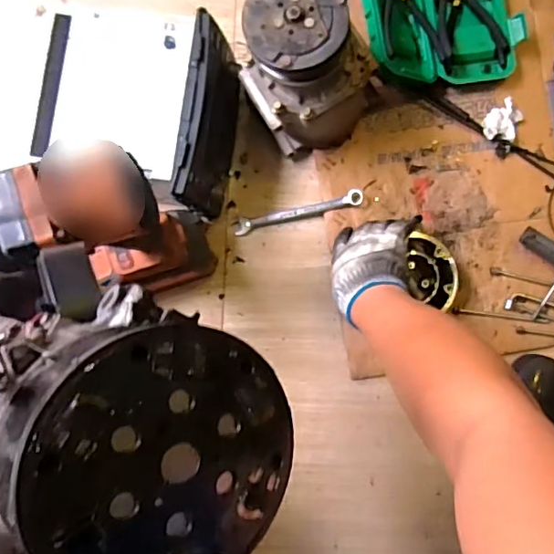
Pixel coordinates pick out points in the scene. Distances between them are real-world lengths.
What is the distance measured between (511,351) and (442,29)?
1.411 ft

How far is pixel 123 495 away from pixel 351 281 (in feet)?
1.26

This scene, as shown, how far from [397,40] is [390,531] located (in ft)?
2.06

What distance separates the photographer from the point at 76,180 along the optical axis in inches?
17.25

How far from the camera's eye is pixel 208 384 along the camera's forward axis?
0.23m

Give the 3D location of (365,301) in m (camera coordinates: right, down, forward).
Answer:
(0.091, 0.025, 0.520)

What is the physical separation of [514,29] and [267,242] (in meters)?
0.42

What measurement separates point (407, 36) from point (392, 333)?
0.44 meters

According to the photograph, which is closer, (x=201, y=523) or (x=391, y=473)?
(x=201, y=523)

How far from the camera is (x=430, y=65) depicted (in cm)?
68.8

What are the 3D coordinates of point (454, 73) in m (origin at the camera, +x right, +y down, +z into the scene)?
(0.245, -0.275, 0.712)

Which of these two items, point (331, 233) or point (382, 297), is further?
point (331, 233)

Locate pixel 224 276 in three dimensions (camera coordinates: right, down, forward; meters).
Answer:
(-0.061, 0.001, 0.715)

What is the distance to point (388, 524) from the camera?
2.154 feet

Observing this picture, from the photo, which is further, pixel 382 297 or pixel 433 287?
pixel 433 287

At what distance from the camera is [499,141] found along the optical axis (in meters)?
0.68

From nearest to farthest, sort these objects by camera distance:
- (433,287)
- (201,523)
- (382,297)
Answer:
1. (201,523)
2. (382,297)
3. (433,287)

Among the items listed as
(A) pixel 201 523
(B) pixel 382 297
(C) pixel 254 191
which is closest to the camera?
(A) pixel 201 523

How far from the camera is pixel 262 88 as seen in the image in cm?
61.7

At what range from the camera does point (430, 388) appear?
36.5 cm

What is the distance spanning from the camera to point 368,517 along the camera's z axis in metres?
0.66

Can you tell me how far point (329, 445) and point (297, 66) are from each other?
1.467 ft

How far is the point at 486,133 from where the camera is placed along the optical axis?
680mm
